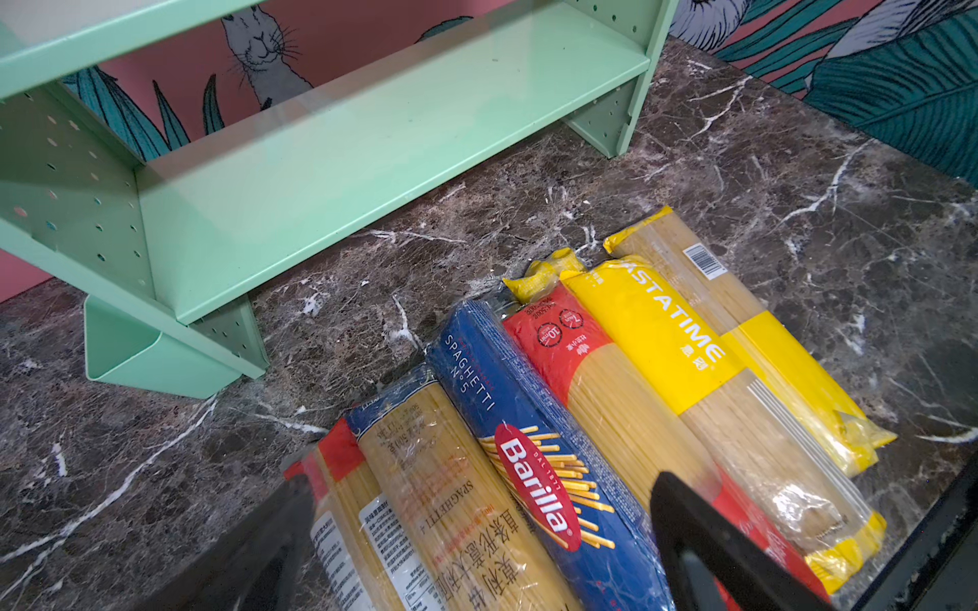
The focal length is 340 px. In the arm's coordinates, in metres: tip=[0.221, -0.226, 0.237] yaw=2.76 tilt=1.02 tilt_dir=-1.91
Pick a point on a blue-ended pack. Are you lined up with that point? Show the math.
Blue-ended pack: at (592, 518)
Where the gripper would land, going straight down: (493, 511)
Gap right in the picture ≈ 0.061 m
Gap up in the picture ≈ -0.005 m
Picture right, in the arm's axes = (cos(yaw), sin(yaw)) = (cos(2.76), sin(2.76)) = (-0.928, 0.372)
Picture up, in the arm's axes = (-sin(yaw), cos(yaw)) = (-0.372, -0.928)
Move = gap right × picture right + gap up × picture up = 0.061 × (-0.928, 0.372) + (-0.005) × (-0.372, -0.928) = (-0.055, 0.027) m
Goal = tip + move = (0.221, -0.226) + (-0.055, 0.027) = (0.166, -0.199) m
Length of the move = √((-0.055)² + 0.027²) = 0.061 m
Lined up (within 0.02 m)? 0.061 ≥ 0.02, so no
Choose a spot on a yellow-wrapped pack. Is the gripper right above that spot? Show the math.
Yellow-wrapped pack: at (660, 238)
Where the gripper would land, going straight down: (493, 511)
Gap right in the picture ≈ 0.186 m
Gap up in the picture ≈ 0.234 m
Picture right, in the arm's axes = (cos(yaw), sin(yaw)) = (cos(2.76), sin(2.76)) = (-0.928, 0.372)
Picture up, in the arm's axes = (-sin(yaw), cos(yaw)) = (-0.372, -0.928)
Move = gap right × picture right + gap up × picture up = 0.186 × (-0.928, 0.372) + 0.234 × (-0.372, -0.928) = (-0.260, -0.148) m
Goal = tip + move = (0.221, -0.226) + (-0.260, -0.148) = (-0.039, -0.374) m
Length of the move = √((-0.260)² + (-0.148)²) = 0.299 m
Lined up (within 0.02 m)? 0.299 ≥ 0.02, so no
